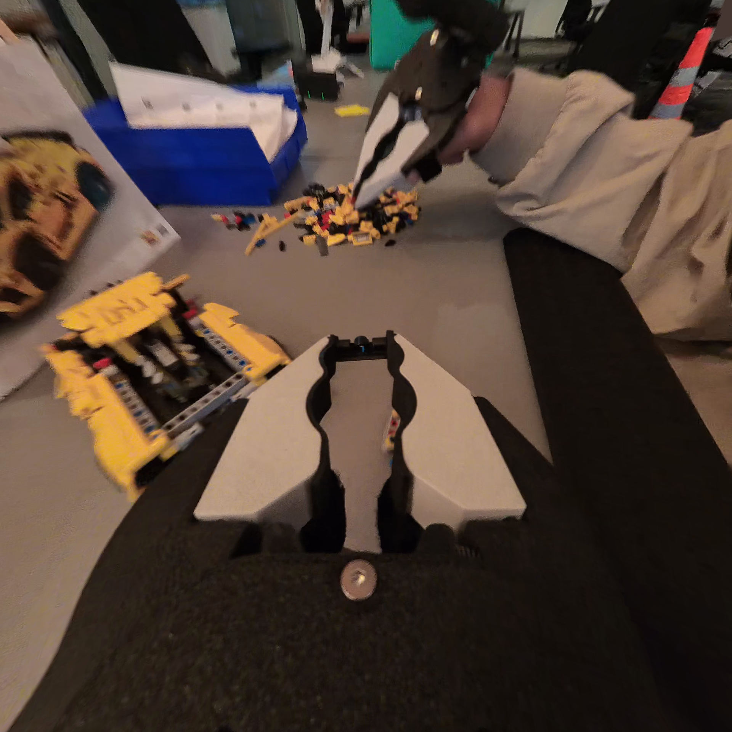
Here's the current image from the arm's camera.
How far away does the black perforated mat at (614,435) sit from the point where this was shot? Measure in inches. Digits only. 7.9
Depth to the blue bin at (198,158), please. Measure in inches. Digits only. 16.2
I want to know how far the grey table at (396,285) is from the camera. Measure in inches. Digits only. 13.2
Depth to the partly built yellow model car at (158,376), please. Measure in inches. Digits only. 8.4
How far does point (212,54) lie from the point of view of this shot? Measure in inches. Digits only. 148.1
